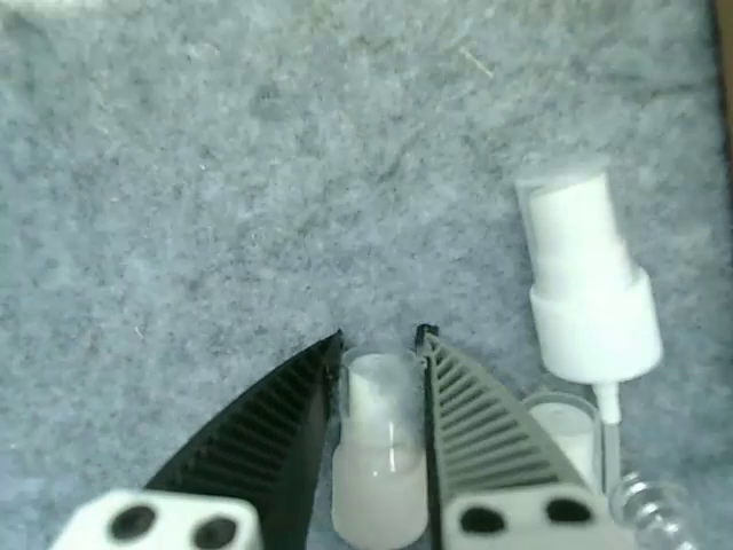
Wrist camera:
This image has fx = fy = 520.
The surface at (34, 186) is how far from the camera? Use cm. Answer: Approx. 11.1cm
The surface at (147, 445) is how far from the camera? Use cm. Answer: Approx. 13.4cm
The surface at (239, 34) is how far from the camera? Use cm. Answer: Approx. 9.7cm
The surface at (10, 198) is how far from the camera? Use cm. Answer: Approx. 11.2cm
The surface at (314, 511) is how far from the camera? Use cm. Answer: Approx. 13.8cm
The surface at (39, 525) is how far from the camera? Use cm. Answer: Approx. 14.9cm
